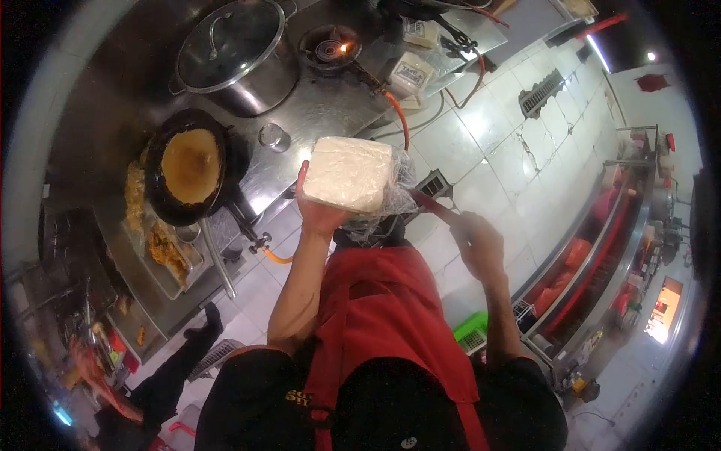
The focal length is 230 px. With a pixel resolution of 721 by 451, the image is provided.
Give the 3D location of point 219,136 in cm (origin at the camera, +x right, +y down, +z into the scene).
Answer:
(-36.3, -23.9, 50.6)

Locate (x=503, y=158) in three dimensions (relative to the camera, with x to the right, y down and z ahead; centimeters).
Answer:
(107.9, -49.8, 139.2)

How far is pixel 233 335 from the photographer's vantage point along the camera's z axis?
1390mm

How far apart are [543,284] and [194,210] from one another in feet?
7.332

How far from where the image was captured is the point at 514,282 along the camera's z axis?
4.963 feet

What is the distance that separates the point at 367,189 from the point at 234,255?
972 millimetres

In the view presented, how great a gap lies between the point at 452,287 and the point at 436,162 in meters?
0.828

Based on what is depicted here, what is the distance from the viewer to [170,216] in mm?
546

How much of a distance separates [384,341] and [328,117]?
642 mm

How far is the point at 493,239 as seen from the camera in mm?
354

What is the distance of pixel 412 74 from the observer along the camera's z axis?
613 millimetres

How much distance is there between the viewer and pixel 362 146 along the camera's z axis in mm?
356

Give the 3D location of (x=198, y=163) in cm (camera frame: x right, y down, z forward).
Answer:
(-43.1, -17.4, 51.3)

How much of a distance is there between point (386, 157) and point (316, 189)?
4.81 inches

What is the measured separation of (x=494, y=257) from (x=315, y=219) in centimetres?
32.8

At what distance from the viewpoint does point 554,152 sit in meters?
1.393

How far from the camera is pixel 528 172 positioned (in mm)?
1418

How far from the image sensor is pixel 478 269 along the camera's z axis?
365mm
